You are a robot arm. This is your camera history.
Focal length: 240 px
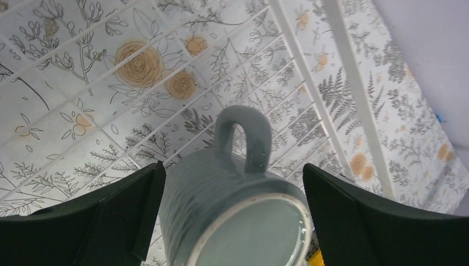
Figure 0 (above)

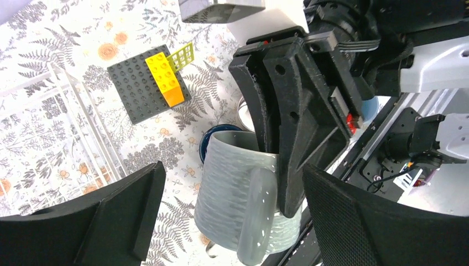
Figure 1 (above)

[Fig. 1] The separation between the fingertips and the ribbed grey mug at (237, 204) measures 4.6cm.
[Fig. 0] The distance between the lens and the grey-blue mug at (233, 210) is 13.0cm.
